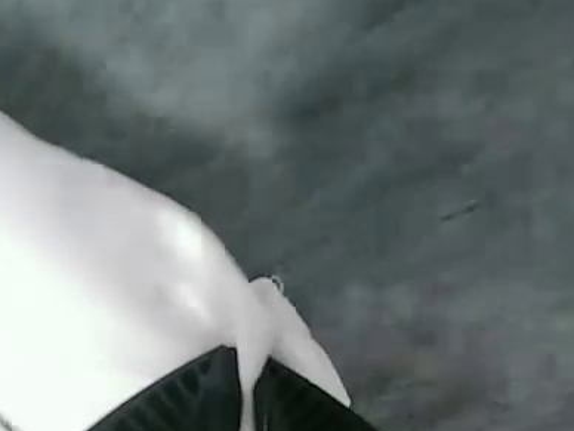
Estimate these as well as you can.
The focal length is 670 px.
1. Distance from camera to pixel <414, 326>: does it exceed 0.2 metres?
no
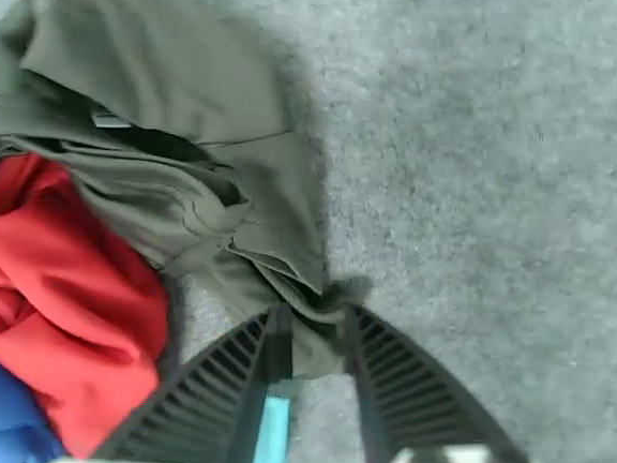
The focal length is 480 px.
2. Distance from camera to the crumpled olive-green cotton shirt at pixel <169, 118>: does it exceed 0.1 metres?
yes
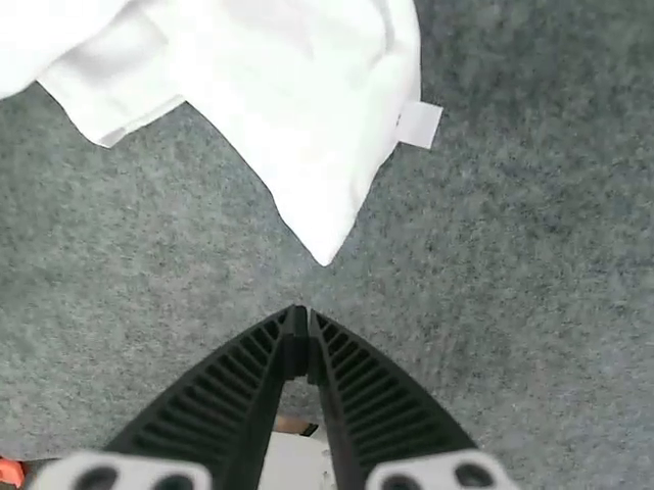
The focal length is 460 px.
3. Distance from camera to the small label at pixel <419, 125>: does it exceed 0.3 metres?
no
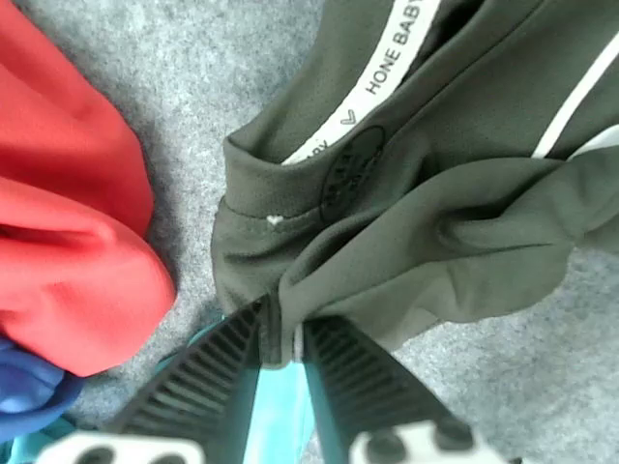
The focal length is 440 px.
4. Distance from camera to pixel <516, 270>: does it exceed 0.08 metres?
yes
